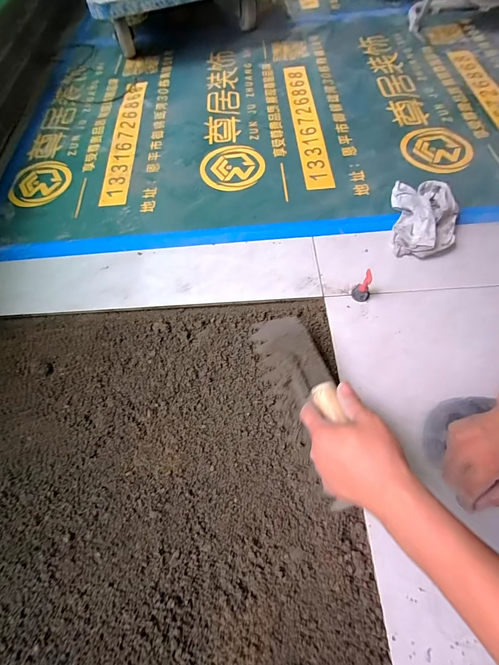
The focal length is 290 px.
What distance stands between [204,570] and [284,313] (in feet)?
1.366

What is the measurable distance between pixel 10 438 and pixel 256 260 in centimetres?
53.9

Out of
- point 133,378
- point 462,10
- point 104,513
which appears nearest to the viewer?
point 104,513

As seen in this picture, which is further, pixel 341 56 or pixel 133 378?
pixel 341 56

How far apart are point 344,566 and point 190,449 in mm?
258

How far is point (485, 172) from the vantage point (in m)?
0.725

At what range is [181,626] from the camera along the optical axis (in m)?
0.341

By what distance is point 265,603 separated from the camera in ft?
1.151

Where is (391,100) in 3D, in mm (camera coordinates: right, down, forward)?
(387, -630, 871)

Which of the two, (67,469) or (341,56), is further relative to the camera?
(341,56)

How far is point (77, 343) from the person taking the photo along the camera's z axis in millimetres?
533

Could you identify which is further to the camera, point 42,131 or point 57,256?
point 42,131

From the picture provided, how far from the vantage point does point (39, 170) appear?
771mm

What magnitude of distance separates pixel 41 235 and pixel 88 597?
0.689m

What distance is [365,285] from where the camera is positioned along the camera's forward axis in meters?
0.539

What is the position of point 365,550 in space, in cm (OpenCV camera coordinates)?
(15.3, 29.2, 37.8)

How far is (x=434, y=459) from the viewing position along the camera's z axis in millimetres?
425

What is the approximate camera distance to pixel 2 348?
526 millimetres

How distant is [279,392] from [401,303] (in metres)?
0.305

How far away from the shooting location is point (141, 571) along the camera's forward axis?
36.6cm

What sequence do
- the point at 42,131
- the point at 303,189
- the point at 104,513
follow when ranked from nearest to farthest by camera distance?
1. the point at 104,513
2. the point at 303,189
3. the point at 42,131

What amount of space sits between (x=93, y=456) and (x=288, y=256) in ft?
1.673

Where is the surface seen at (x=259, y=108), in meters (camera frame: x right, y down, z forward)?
(0.024, -0.629, 0.881)
